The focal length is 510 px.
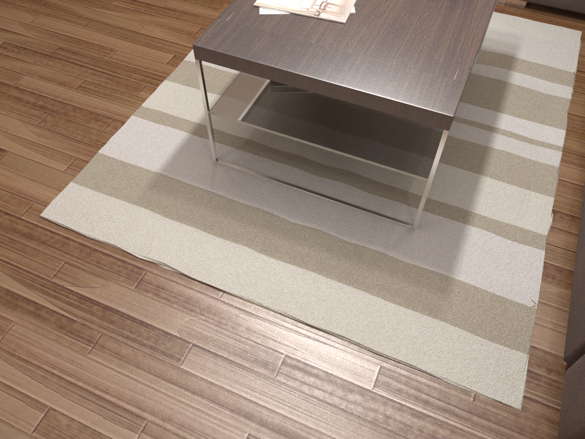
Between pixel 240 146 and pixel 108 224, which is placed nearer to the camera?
pixel 108 224

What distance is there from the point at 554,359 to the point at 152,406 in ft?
4.09

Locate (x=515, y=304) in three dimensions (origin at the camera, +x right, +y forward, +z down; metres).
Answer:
(0.75, 1.70, 0.29)

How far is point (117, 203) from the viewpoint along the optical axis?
1.95m

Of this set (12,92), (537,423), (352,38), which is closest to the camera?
(537,423)

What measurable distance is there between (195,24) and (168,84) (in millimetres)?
510

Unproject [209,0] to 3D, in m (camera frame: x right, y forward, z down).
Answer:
(-0.46, 2.83, -1.22)

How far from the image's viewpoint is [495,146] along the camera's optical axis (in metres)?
2.14

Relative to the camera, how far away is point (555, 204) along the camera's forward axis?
196cm

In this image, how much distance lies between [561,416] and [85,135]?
6.67 feet

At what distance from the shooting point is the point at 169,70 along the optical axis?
2.46m

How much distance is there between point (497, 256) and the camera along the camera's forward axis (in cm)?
182

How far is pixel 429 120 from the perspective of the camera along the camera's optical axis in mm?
1483

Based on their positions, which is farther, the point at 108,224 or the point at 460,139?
the point at 460,139

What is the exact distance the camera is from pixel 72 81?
2.41 metres

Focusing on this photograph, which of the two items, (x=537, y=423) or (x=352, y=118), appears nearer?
(x=537, y=423)

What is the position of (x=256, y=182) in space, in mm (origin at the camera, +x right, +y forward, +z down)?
(-143, 2023, -147)

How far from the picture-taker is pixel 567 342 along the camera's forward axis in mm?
1542

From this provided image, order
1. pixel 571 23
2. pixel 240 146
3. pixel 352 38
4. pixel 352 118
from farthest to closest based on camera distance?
pixel 571 23, pixel 240 146, pixel 352 118, pixel 352 38

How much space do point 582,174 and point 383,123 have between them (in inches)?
35.0

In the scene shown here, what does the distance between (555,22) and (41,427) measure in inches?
117

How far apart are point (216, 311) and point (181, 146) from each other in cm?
79

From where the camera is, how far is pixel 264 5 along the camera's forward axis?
177 centimetres
